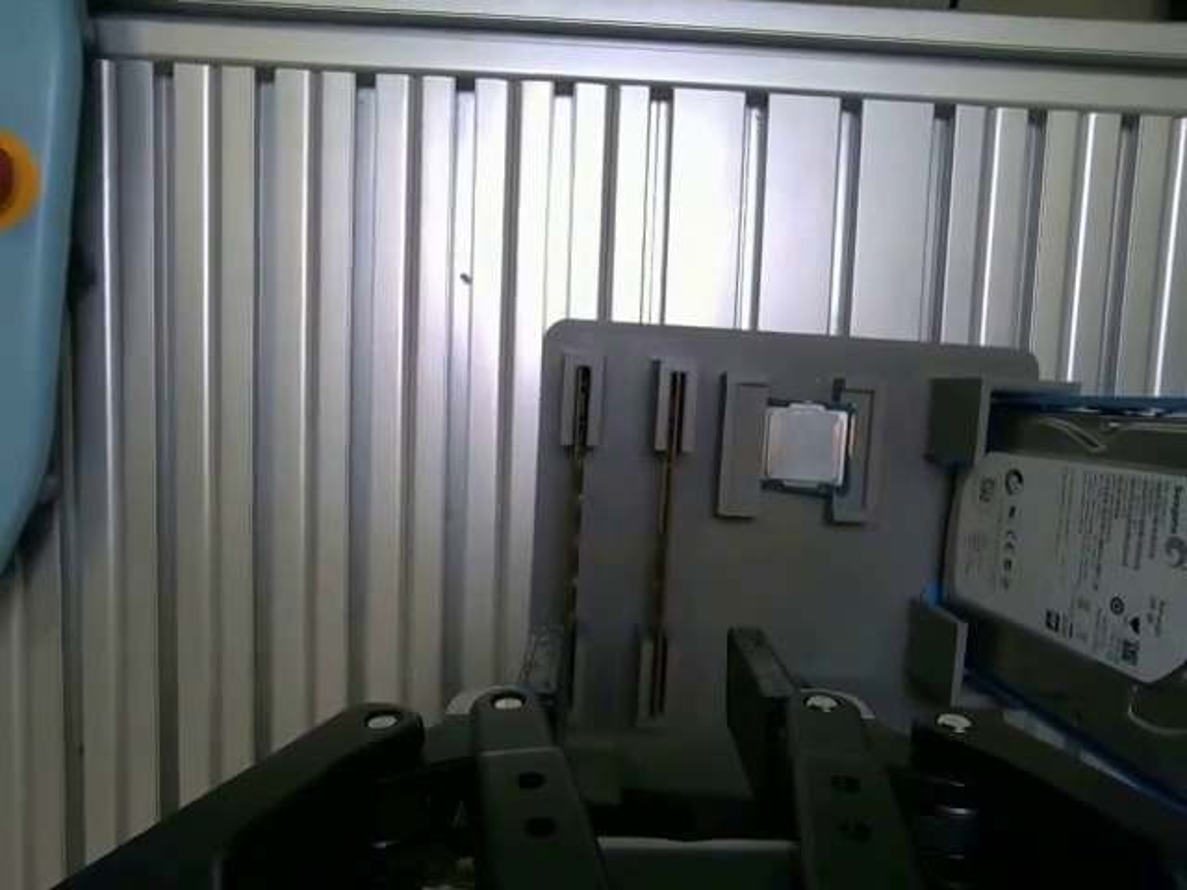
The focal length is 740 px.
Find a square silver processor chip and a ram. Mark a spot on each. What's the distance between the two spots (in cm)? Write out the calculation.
Square silver processor chip: pixel (811, 447), depth ≈ 29.2 cm
Ram: pixel (661, 536), depth ≈ 29.9 cm
Difference in the image plane ≈ 7.0 cm
Depth difference = 29.9 − 29.2 = 0.7 cm
Straight-line distance = √(difference in the image plane² + depth difference²) = √(7.0² + 0.7²) = 7.0 cm
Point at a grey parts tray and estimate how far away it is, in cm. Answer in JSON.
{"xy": [778, 382], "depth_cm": 29.7}
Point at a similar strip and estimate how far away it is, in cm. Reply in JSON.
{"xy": [577, 536], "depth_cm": 29.8}
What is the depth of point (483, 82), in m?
0.293
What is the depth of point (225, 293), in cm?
29.7
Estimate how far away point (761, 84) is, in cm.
29.5
